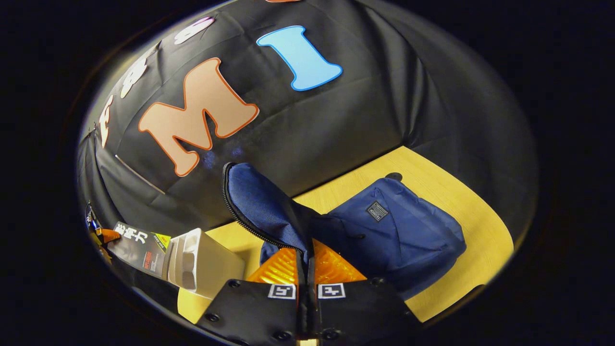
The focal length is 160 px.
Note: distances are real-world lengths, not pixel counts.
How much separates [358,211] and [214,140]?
44.4cm

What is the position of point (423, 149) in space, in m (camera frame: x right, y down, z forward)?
(0.475, -0.130, 0.495)

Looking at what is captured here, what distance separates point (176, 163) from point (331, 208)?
1.766ft

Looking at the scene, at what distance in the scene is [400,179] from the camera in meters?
0.38

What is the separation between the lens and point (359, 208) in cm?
33.3

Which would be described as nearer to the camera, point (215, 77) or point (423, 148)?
point (215, 77)

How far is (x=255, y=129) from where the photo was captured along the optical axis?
1.290ft

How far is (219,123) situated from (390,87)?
534mm

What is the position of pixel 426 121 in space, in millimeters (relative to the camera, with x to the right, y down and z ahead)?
(449, -239, 417)

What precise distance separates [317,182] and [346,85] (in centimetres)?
37.1

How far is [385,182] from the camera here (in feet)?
1.13

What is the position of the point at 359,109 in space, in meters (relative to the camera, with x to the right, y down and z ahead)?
(0.154, -0.228, 0.399)

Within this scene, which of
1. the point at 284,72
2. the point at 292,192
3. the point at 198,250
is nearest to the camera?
the point at 198,250

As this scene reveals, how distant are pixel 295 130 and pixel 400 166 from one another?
342 millimetres

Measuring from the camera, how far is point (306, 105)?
1.240ft

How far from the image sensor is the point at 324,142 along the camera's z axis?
449 millimetres

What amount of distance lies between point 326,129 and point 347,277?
0.42 meters

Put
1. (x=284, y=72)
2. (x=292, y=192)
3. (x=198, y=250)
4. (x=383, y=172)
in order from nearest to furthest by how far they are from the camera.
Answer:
(x=198, y=250) < (x=284, y=72) < (x=383, y=172) < (x=292, y=192)

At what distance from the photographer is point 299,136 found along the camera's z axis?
1.399ft

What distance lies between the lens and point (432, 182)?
30.3 cm

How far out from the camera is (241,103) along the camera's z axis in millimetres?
340

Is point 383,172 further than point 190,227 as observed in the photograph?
No

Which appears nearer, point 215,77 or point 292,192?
point 215,77
